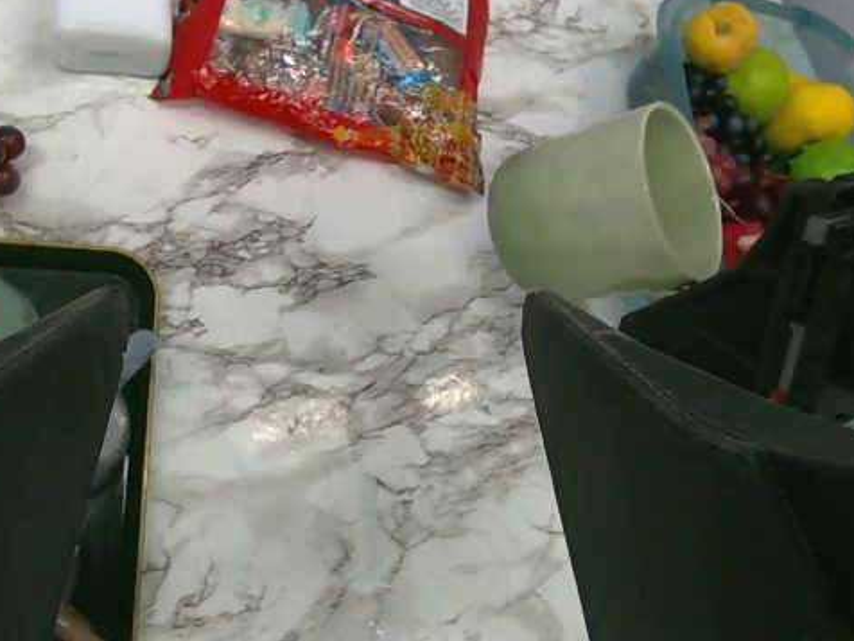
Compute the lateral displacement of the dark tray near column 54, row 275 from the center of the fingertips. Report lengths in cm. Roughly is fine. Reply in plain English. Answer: To line the gripper up with the dark tray, it needs to move 17 cm to the left.
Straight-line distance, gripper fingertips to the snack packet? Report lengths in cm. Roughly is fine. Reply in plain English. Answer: The distance separating the snack packet from the fingertips is 39 cm.
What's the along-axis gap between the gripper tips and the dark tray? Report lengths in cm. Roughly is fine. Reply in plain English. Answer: The forward distance from the fingertips along the approach axis to the dark tray is 16 cm.
